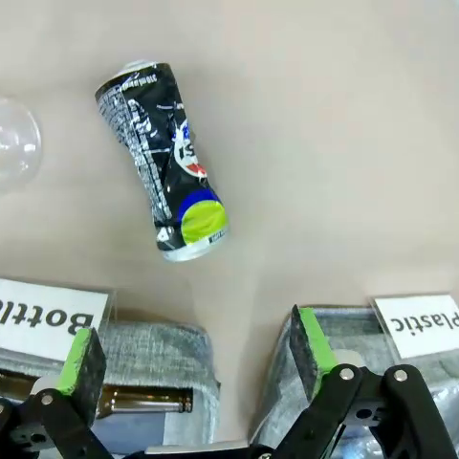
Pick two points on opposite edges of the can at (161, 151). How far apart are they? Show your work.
Real size ~ 13.1 cm
Endpoints: (125, 66), (204, 253)
Size in pixels = sqrt((204 - 125)**2 + (253 - 66)**2) = 203 px
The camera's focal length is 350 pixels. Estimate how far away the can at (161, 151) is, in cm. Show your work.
Depth = focal length * real size / size in pixels = 350 * 13.1 / 203 = 22.6 cm
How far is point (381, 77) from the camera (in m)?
0.244
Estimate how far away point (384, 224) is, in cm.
28.1
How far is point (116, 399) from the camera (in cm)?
27.6
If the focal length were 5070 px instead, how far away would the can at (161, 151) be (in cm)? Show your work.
Depth = focal length * real size / size in pixels = 5070 * 13.1 / 203 = 327.2 cm
